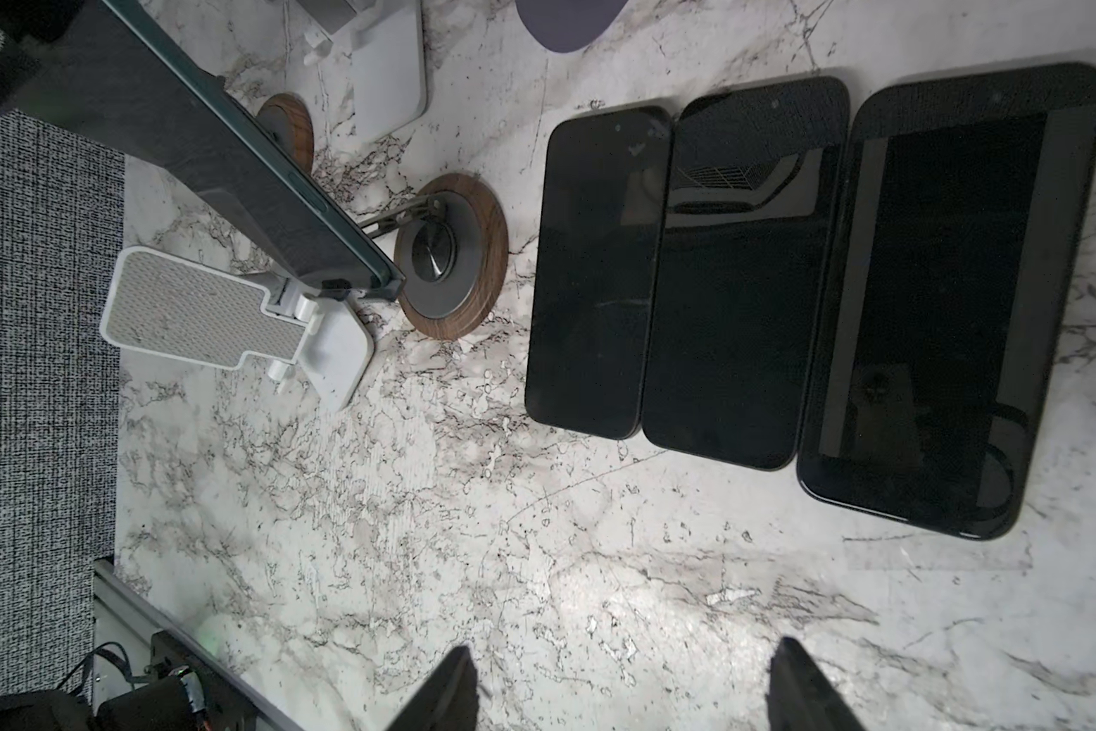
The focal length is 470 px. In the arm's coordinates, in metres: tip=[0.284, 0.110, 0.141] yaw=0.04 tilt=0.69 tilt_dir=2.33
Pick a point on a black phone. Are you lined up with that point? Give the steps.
Black phone: pixel (971, 163)
Going straight down, the gripper lands at: (743, 535)
Error right in the image ≈ 0.082 m
Error up in the image ≈ 0.130 m
Image right, in the arm's axes = (cos(yaw), sin(yaw)) = (cos(0.04), sin(0.04)) = (0.999, 0.040)
Image up, in the arm's axes = (-sin(yaw), cos(yaw)) = (-0.040, 0.999)
Move = error right × image right + error up × image up = 0.082 × (0.999, 0.040) + 0.130 × (-0.040, 0.999) = (0.077, 0.133) m
New position = tip + move = (0.284, 0.110) + (0.077, 0.133) = (0.361, 0.243) m
Length of the move = √(0.077² + 0.133²) = 0.154 m
Lined up (within 0.02 m)? 0.154 ≥ 0.02, so no
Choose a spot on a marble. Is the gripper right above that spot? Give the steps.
Marble: pixel (1064, 670)
Going straight down, the gripper lands at: (743, 535)
Error right in the image ≈ 0.105 m
Error up in the image ≈ -0.031 m
Image right, in the arm's axes = (cos(yaw), sin(yaw)) = (cos(0.04), sin(0.04)) = (0.999, 0.040)
Image up, in the arm's axes = (-sin(yaw), cos(yaw)) = (-0.040, 0.999)
Move = error right × image right + error up × image up = 0.105 × (0.999, 0.040) + (-0.031) × (-0.040, 0.999) = (0.106, -0.027) m
New position = tip + move = (0.284, 0.110) + (0.106, -0.027) = (0.390, 0.083) m
Length of the move = √(0.106² + (-0.027)²) = 0.109 m
Lined up (within 0.02 m)? 0.109 ≥ 0.02, so no
